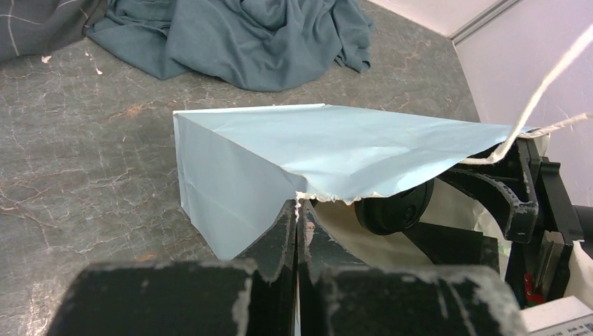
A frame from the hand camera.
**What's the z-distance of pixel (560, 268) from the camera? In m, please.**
The camera is 0.146 m from pixel (560, 268).

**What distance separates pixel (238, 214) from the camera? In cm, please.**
It's roughly 19.8 cm from the lens.

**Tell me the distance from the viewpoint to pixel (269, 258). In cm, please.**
Approximately 8.0 cm.

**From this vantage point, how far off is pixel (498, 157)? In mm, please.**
It's 187 mm away.

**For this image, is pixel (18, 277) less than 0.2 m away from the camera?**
no

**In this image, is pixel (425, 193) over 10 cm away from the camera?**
yes

